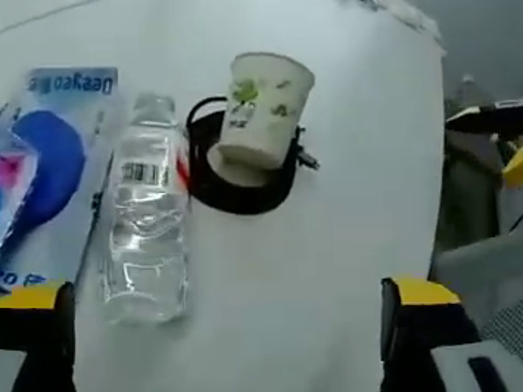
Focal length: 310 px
> If this photo were flipped left to right, would the blue-and-white flat package appear to the right or left of the patterned paper cup?
right
> If the picture were mirrored horizontally, on which side of the blue-and-white flat package would the patterned paper cup show up, right or left?
left
> If the robot must leave behind whichever item appears nearer the top of the photo, which of the blue-and-white flat package or the patterned paper cup does it take?
the blue-and-white flat package
